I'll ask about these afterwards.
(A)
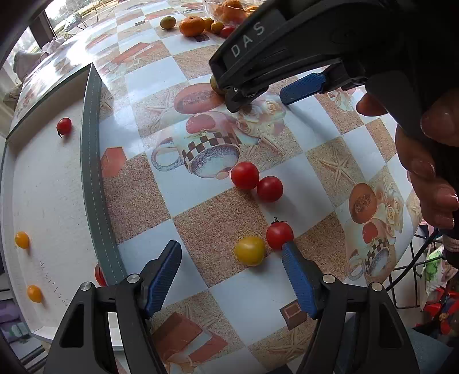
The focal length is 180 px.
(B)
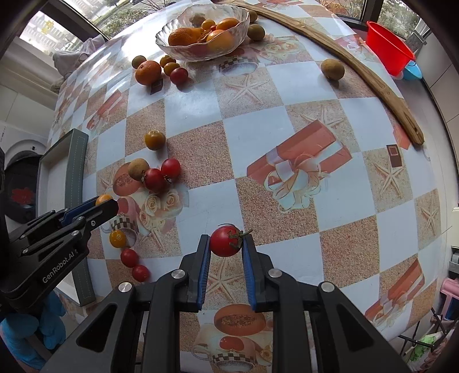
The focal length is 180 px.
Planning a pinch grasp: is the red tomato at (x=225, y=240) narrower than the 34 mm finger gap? Yes.
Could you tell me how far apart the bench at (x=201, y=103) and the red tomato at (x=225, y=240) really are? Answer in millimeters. 150 mm.
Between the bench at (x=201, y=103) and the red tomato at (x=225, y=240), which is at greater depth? The bench.
